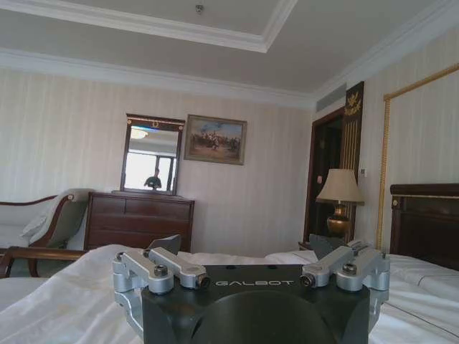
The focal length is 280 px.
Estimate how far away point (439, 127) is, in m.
1.848
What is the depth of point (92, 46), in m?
2.990
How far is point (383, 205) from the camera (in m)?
2.299
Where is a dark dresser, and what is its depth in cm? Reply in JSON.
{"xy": [140, 223], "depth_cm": 301.7}
